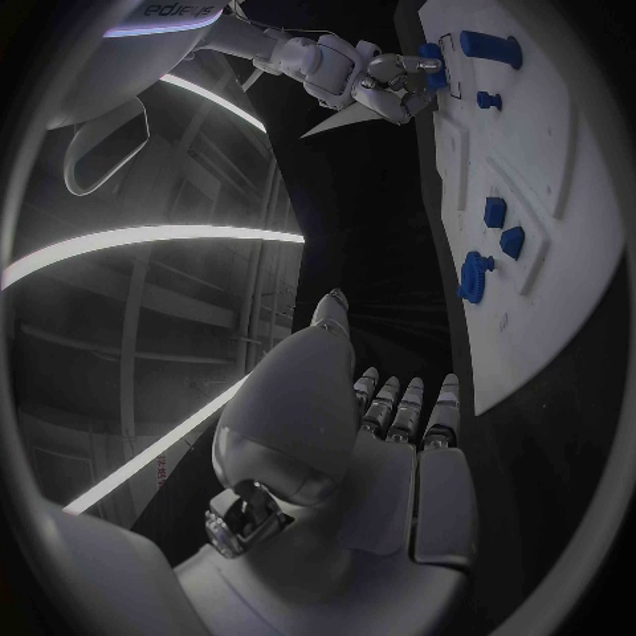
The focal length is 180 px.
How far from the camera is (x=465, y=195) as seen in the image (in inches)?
6.02

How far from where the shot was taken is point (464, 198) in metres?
0.16
